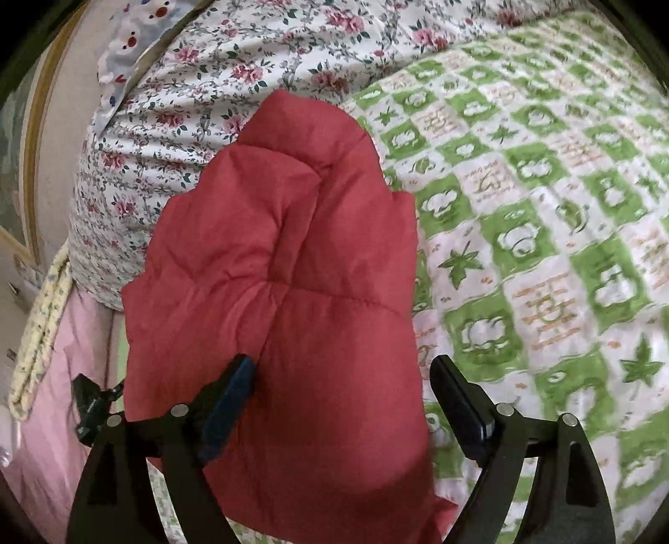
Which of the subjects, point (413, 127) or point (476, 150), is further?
point (413, 127)

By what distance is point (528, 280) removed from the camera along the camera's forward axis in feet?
0.353

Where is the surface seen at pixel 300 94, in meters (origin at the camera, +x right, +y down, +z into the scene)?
(-0.051, -0.254, 0.269)

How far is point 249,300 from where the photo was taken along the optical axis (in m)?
0.135

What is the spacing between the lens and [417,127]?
203 mm

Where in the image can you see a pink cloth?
[50,401]

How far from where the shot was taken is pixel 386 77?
0.784 feet

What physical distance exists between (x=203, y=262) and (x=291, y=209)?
67 mm

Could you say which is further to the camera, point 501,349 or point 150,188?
point 150,188

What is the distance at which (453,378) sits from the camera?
3.44 inches

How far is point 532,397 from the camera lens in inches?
3.41

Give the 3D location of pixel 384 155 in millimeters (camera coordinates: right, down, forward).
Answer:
(43, -126, 223)

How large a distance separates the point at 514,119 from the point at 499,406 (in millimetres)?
216

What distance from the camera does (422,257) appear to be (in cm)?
16.1

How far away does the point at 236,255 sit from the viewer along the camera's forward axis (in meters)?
0.146

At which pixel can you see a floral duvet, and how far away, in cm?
(234, 84), 24.3 cm

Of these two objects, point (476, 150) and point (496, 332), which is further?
point (476, 150)

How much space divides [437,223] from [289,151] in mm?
109

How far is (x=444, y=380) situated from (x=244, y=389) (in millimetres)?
82
